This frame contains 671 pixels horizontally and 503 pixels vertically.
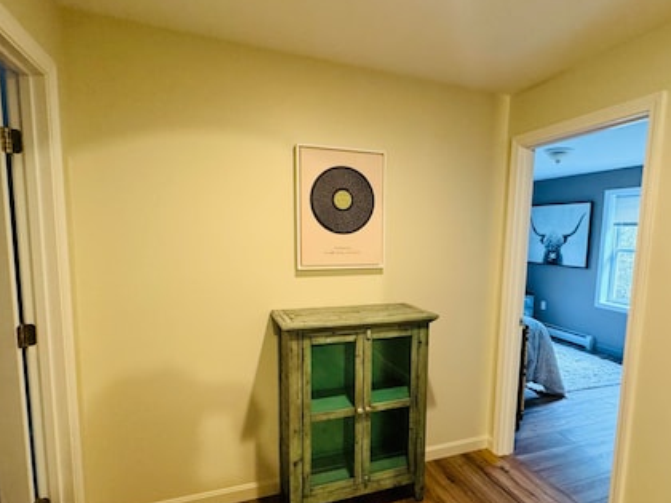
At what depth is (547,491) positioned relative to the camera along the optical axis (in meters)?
2.11

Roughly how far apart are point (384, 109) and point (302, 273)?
38.8 inches

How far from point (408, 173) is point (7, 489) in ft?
7.31

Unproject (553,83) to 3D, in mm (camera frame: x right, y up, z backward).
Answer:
(1170, 884, -2142)

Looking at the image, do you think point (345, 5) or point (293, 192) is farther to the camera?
point (293, 192)

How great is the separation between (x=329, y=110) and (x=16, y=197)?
1342mm

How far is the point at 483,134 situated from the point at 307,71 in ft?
3.53

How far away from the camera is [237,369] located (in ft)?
6.92

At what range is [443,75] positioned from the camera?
7.42 ft

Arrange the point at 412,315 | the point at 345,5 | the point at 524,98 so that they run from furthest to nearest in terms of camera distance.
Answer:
the point at 524,98 → the point at 412,315 → the point at 345,5

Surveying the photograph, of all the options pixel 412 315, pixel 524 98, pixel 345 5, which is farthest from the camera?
pixel 524 98

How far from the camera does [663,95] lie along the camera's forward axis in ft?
5.11

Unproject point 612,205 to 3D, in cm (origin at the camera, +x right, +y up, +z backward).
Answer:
(349, 58, -485)

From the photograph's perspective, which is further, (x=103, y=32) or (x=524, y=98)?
(x=524, y=98)

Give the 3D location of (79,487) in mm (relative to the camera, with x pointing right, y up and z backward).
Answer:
(-1067, -1009, -1813)

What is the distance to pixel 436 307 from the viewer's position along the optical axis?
2.42 m

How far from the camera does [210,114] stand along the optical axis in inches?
80.1

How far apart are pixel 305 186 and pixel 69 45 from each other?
1079 millimetres

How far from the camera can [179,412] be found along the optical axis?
80.4 inches

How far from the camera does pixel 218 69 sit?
2.05 meters

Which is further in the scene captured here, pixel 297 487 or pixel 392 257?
pixel 392 257

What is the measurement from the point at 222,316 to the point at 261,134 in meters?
0.90

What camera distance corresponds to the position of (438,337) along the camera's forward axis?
8.03 ft
